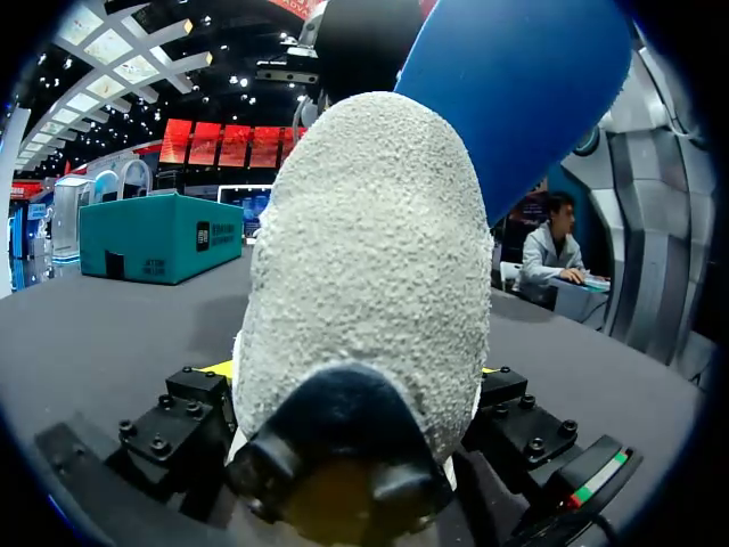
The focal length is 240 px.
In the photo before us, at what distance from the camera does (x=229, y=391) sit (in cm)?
6.9

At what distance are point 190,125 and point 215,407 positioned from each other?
20.365 ft

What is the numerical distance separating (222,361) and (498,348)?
238 mm

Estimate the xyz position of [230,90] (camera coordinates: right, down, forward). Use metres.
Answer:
(-2.658, -3.841, 3.469)

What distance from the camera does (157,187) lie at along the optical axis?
3847mm

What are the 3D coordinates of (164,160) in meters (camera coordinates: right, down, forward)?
(-4.377, -2.567, 3.728)

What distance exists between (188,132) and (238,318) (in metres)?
6.017

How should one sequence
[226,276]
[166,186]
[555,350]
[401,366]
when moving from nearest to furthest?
[401,366] → [555,350] → [226,276] → [166,186]

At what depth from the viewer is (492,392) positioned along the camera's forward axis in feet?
0.205

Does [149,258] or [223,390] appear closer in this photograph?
[223,390]

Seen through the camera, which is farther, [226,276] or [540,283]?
[540,283]

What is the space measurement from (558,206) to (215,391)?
1728 millimetres

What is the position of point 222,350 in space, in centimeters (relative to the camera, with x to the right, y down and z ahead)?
(-10.5, 6.1, 16.1)

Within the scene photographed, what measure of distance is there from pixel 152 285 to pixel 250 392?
379 millimetres

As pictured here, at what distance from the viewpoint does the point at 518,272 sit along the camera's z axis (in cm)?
138.9

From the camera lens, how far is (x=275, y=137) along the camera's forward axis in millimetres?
4560

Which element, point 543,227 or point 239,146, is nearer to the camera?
point 543,227

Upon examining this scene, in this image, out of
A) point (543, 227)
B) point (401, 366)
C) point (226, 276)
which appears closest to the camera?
point (401, 366)

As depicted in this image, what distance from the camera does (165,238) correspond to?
0.915 feet

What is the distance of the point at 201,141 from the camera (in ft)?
12.990

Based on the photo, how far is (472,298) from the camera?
2.06 inches

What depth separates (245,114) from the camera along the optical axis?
409.4cm

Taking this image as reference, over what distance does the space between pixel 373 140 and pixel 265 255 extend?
0.130 ft
